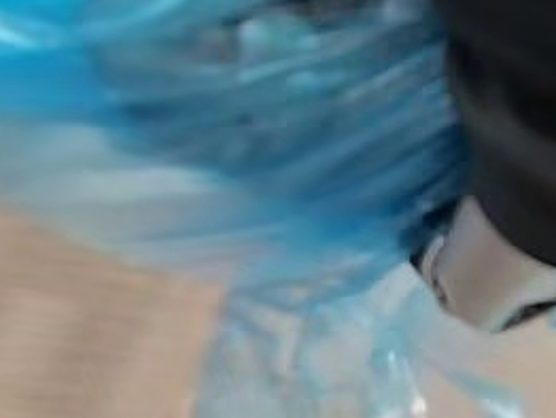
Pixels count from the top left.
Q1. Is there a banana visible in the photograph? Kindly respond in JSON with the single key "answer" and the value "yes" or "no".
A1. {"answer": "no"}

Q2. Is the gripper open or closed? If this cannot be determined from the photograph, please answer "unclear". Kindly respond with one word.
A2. Unclear

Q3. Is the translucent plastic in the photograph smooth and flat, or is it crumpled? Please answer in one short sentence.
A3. The translucent plastic is crumpled.

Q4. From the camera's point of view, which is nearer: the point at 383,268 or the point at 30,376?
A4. point at 383,268

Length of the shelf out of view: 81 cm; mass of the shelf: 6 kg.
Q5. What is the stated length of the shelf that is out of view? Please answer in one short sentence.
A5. The stated length of the shelf is 81 cm.

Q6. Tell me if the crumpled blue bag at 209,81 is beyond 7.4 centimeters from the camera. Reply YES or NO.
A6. YES

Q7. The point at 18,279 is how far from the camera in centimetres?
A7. 56.0

